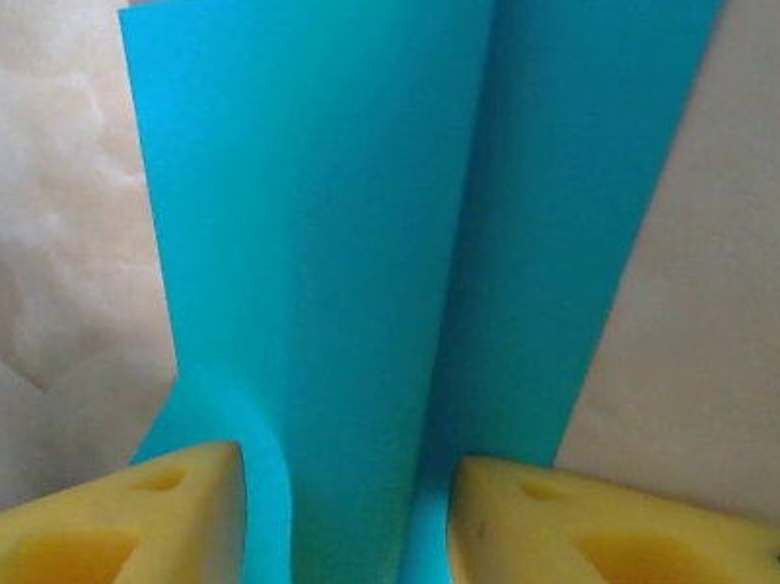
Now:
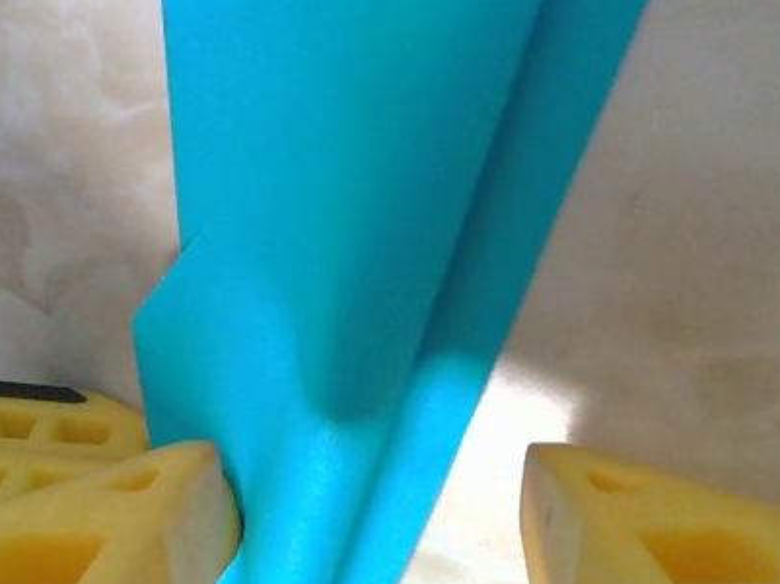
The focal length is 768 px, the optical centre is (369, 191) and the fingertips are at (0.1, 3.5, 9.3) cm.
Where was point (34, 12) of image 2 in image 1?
[23, 52]
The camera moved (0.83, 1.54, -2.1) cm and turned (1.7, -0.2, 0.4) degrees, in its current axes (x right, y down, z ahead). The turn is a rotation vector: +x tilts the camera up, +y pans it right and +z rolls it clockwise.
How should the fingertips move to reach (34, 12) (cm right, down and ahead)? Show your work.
In image 1: (23, 52)
Lens distortion: small
With the camera's turn undone = (23, 52) rotated by (-1.7, 0.2, -0.4) degrees = (27, 78)
Disparity in y = 78 - 12 = 66 px
Pixels from centre = 78 - 191 = -113 px
Depth = (focal length * move down - pixels from centre * move ahead) / disparity = (768 * 1.54 - (-113) * (-2.1)) / 66 = (1182.72 - 237.3) / 66 = 945.42 / 66 = 14.3 cm
Right of the camera = (x - centre x) * depth / focal length = (34 - 369) * 14.3 / 768 = -6.2 cm
Down from the camera = (y - centre y) * depth / focal length = (12 - 191) * 14.3 / 768 = -3.3 cm
Offset = (right, down, depth) - fingertips = (-6.2, -3.3, 14.3) - (0.1, 3.5, 9.3) = (-6.3, -6.8, 5.0) cm
Between the fingers? no
